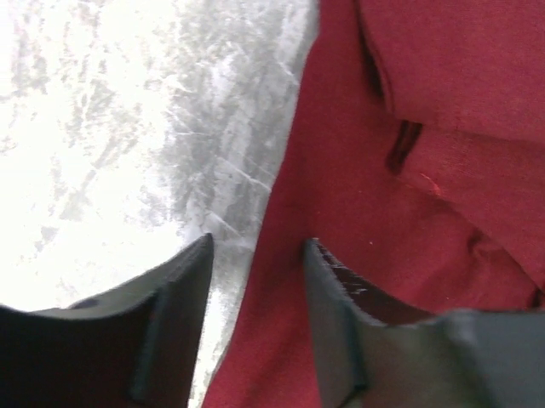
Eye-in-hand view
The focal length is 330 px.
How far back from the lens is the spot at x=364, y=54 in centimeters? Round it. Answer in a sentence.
The spot at x=364, y=54 sits about 13 cm away.

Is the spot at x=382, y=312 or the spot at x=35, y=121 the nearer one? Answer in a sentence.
It's the spot at x=382, y=312.

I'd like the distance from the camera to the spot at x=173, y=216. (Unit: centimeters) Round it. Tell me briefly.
15 cm.

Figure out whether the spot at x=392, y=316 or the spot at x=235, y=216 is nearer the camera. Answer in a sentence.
The spot at x=392, y=316 is closer to the camera.

